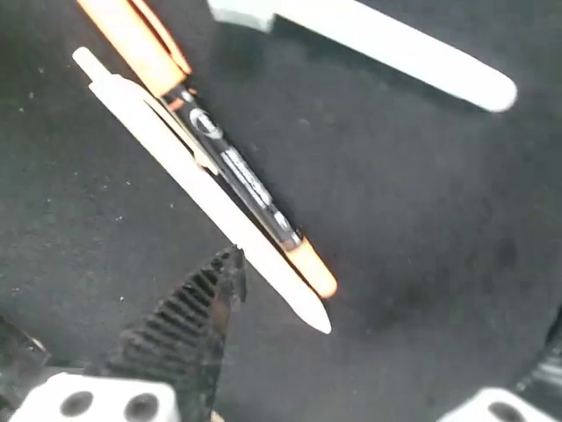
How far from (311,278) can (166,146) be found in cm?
7.4

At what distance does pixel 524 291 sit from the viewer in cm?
16.7

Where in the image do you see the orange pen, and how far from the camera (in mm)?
(220, 158), 139 mm

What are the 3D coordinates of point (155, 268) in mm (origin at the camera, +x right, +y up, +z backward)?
(-56, -24, -167)

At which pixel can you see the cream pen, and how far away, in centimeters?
[199, 188], 14.6 centimeters

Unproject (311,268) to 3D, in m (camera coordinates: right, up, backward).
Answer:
(0.009, -0.022, -0.155)

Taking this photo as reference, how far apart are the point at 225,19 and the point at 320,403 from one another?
7.03 inches

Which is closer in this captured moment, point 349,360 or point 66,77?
point 66,77

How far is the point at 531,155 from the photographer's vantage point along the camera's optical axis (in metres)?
0.141

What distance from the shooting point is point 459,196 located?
14.9 centimetres

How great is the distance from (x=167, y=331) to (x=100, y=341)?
114 mm

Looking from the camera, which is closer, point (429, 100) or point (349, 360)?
point (429, 100)

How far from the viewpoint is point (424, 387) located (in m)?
0.194

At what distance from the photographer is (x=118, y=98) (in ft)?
0.439

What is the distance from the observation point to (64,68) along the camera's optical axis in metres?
0.133

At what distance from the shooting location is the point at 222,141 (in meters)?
0.137

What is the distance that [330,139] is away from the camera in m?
0.141

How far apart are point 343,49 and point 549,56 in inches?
2.61

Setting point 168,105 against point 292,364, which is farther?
point 292,364
